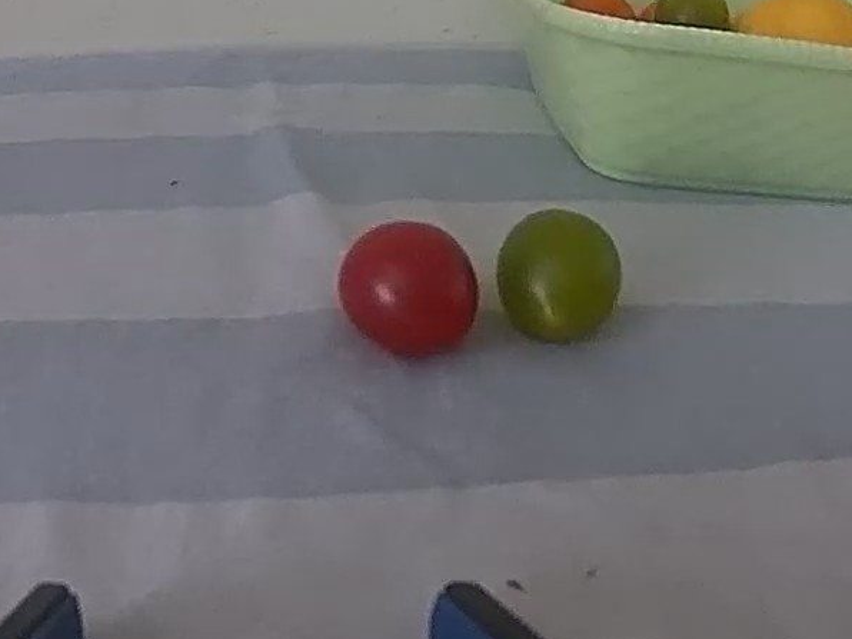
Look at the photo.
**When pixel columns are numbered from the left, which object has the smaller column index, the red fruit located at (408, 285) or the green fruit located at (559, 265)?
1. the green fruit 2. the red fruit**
2. the red fruit

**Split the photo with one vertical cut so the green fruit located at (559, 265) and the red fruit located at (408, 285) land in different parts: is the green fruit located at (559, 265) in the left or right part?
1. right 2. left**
1. right

